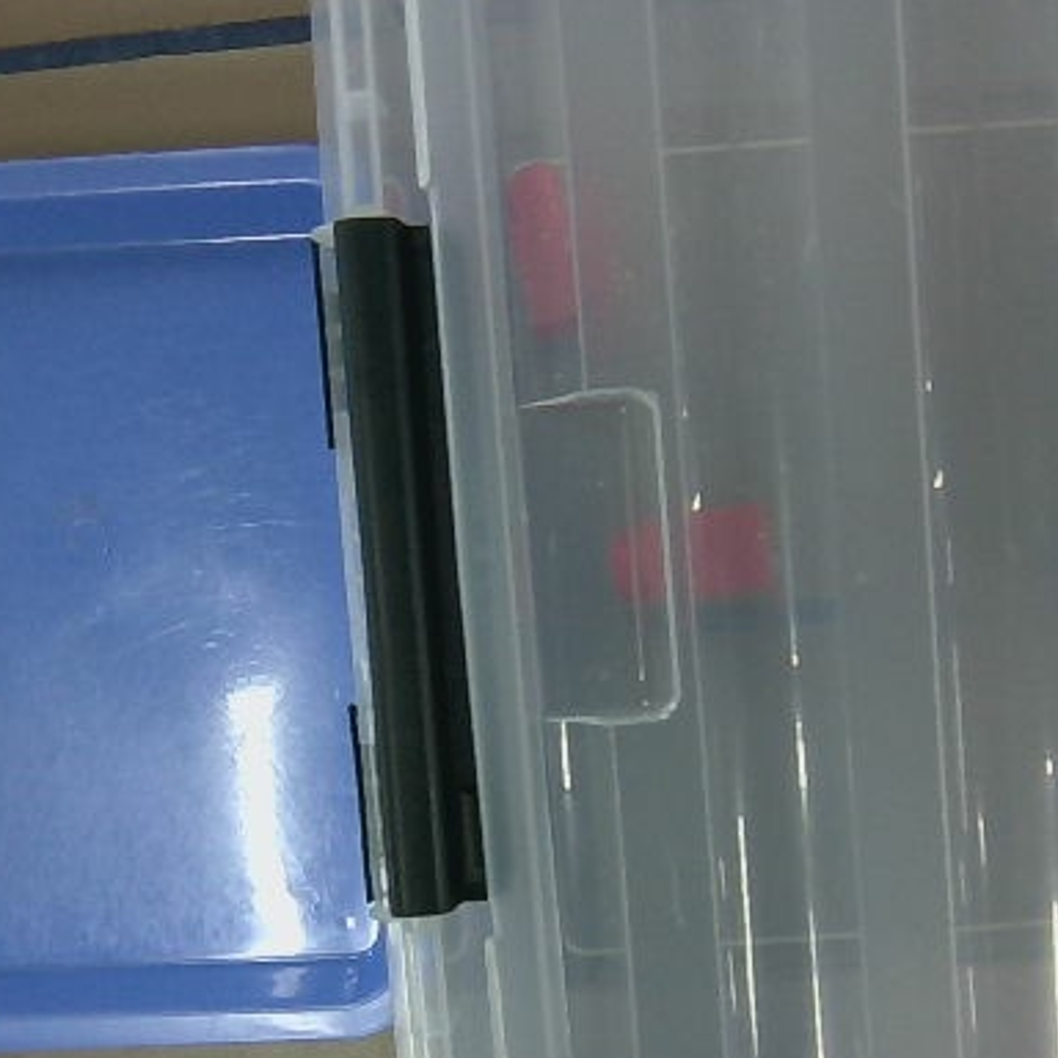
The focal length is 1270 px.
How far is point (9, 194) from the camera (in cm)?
47.6
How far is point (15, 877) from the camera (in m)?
0.514
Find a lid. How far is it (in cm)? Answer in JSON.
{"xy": [26, 464], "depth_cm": 50.3}
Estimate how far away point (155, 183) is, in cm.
47.2
